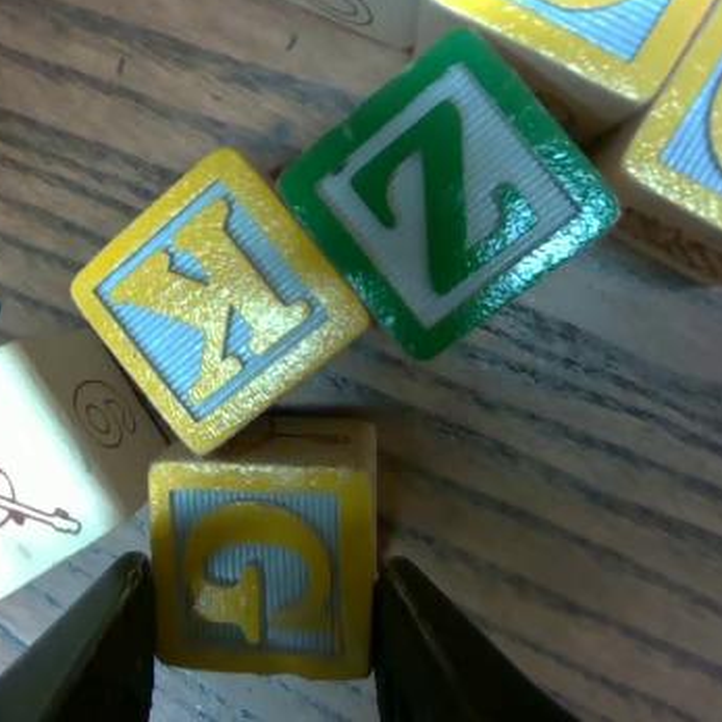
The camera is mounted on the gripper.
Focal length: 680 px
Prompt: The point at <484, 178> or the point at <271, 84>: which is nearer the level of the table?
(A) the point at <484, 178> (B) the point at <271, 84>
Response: (B)

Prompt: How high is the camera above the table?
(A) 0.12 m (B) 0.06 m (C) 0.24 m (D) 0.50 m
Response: (A)

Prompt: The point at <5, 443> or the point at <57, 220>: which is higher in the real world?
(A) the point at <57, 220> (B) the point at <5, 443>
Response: (B)

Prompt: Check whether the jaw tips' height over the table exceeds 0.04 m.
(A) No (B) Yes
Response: (A)

